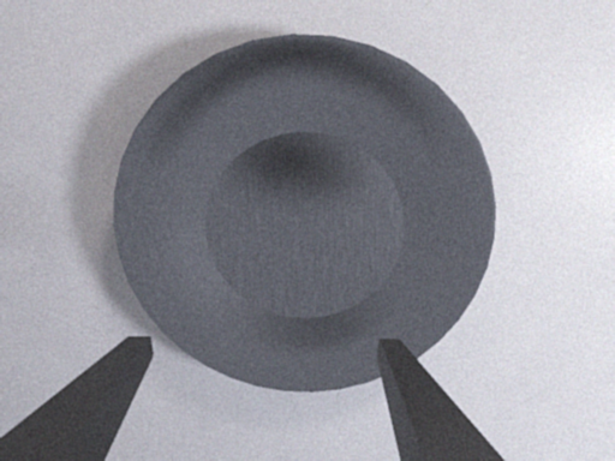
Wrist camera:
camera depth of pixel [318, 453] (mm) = 286
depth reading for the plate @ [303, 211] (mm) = 211
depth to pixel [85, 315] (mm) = 242
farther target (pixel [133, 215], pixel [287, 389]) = pixel [287, 389]
